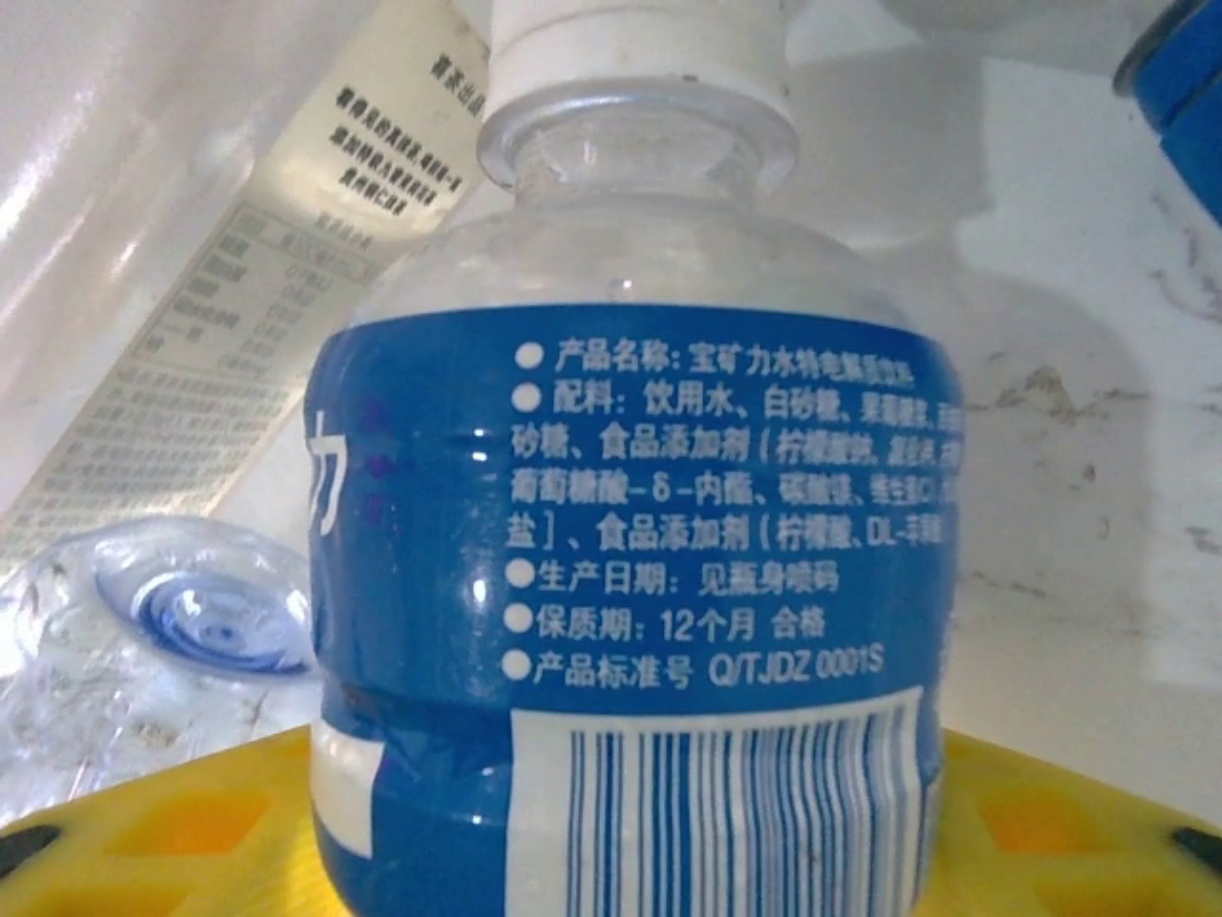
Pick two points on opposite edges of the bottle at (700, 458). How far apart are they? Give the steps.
Actual size ≈ 5.1 cm
Opposite edges: (316, 458), (959, 458)
Apparent size = 959 - 316 = 643 px
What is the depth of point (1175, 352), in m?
0.10
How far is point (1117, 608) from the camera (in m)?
0.10
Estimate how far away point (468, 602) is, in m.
0.05
